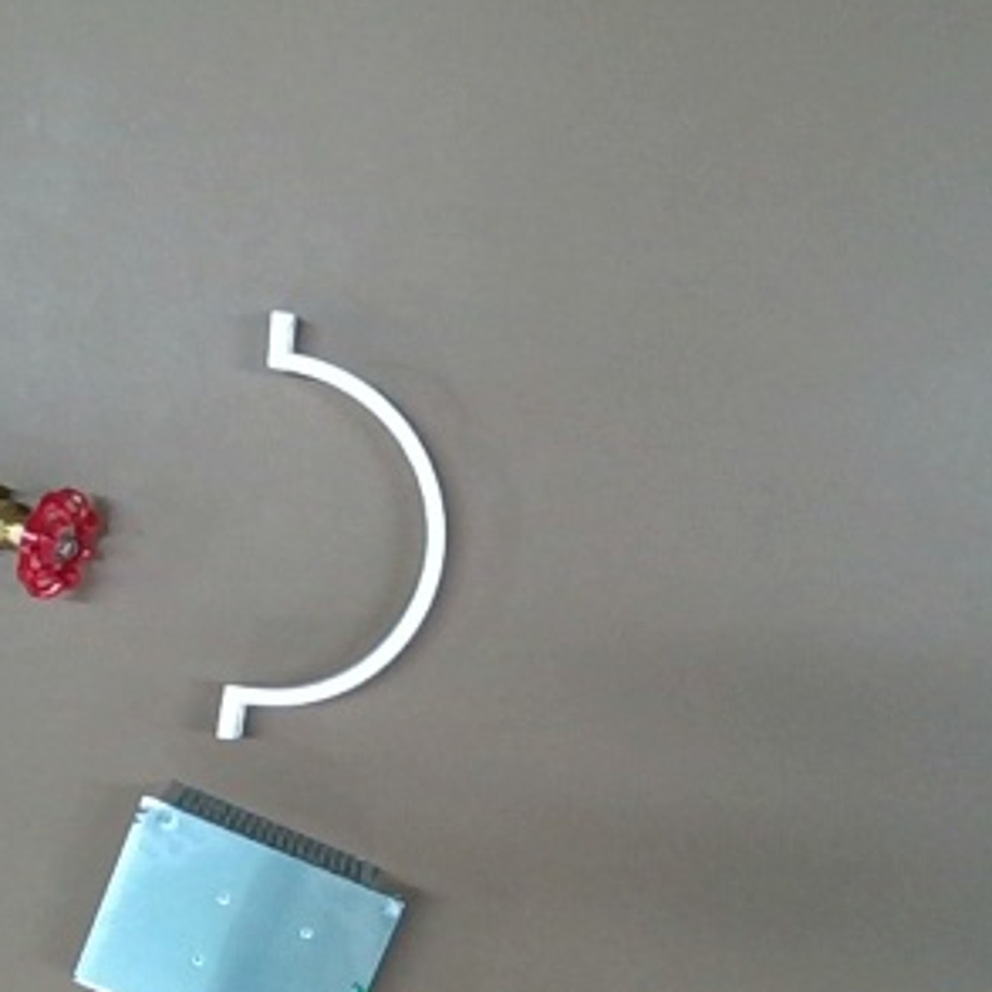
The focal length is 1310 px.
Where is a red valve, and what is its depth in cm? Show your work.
Position in the image: (62, 534)
Endpoints: (45, 599), (72, 491)
Apparent size = sqrt((72 - 45)^2 + (599 - 491)^2) = 111 px
Physical size ≈ 5.0 cm
Depth = focal length * physical size / apparent size = 1310 * 5.0 / 111 = 59.0 cm
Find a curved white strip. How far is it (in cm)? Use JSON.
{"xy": [285, 359], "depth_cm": 59.6}
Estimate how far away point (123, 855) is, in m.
0.608
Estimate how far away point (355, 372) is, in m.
0.608
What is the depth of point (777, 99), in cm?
58.4
